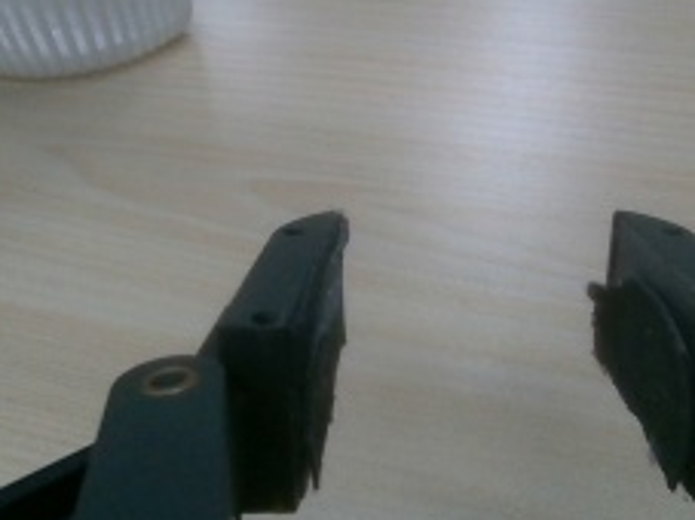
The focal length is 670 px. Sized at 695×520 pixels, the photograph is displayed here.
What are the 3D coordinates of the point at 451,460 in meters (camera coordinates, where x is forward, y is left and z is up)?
(0.141, -0.022, -0.042)

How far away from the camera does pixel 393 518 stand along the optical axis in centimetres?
13.4

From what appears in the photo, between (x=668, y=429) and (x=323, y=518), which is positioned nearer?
(x=668, y=429)

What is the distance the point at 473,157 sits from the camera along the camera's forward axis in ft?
0.725

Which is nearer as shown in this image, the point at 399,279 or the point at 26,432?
the point at 26,432

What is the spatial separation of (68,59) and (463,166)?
0.567 feet

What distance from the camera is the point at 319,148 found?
0.766 ft

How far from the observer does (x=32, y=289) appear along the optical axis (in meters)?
0.194

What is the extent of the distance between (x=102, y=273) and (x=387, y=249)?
0.080 m

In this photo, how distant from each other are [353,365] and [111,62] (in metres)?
0.194

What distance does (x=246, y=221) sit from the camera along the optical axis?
206 millimetres

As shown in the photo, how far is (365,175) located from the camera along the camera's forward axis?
21.9 centimetres

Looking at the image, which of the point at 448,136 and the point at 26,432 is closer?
the point at 26,432

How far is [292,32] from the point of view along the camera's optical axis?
30.8cm

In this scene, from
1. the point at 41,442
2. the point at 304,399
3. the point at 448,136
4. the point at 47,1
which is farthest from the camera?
the point at 47,1

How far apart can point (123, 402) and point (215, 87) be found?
22.6 cm

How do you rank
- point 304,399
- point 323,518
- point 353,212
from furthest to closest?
point 353,212 → point 323,518 → point 304,399

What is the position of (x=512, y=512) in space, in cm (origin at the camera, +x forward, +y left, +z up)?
(13.2, -3.3, -5.0)

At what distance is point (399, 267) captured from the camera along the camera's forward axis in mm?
186

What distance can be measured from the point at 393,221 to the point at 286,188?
40 mm

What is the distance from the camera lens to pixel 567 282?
0.174 m

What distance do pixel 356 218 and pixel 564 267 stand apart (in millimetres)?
63

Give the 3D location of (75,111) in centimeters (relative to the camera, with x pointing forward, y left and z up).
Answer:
(26.8, 10.5, 5.9)
